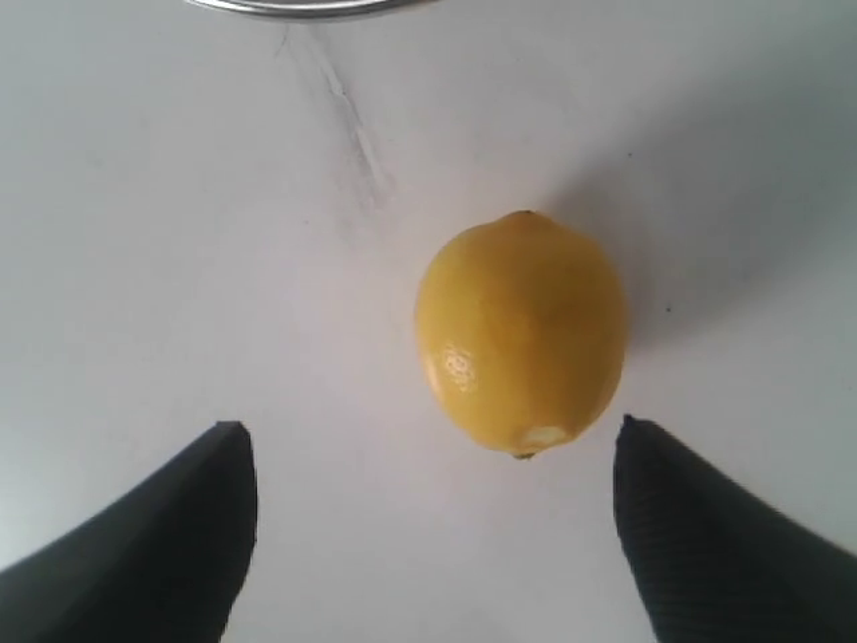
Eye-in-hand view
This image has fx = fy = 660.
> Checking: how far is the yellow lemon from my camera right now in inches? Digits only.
6.1
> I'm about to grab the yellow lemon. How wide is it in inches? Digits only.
2.2
